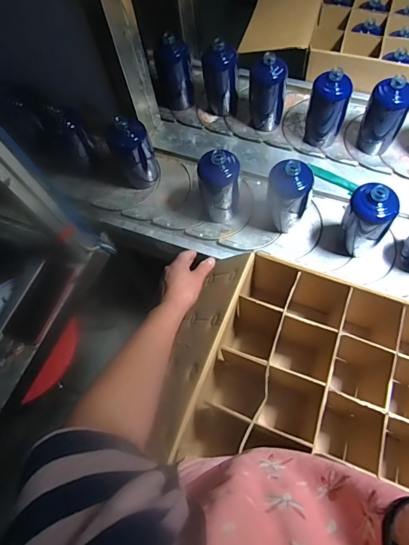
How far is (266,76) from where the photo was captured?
75.9 centimetres

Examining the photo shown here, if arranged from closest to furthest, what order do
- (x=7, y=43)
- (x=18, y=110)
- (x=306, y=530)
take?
(x=306, y=530) < (x=7, y=43) < (x=18, y=110)

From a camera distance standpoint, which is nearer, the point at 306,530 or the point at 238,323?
the point at 306,530

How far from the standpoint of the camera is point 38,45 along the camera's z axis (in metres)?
0.718

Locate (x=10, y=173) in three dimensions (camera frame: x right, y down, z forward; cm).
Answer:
(-28.1, -14.6, 54.7)

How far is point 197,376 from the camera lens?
63.1 cm

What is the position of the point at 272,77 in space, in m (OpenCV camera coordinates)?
(0.148, -0.422, 0.769)

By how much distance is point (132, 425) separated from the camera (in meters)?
0.429

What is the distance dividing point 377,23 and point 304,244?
59.5cm

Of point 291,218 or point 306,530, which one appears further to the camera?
point 291,218

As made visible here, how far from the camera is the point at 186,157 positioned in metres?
0.874

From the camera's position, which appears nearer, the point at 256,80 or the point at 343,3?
the point at 256,80

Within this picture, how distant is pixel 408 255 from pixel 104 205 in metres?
0.647

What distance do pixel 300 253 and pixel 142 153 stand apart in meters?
0.385

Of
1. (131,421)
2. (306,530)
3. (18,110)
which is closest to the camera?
(306,530)

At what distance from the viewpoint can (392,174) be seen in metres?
0.820

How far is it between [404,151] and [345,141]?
0.428 ft

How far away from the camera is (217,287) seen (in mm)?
714

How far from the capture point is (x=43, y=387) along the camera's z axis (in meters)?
0.870

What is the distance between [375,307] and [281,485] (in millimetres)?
422

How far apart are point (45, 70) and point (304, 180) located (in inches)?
22.71

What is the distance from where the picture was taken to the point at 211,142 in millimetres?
867

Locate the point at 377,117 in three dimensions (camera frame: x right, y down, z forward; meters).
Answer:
(0.371, -0.336, 0.771)
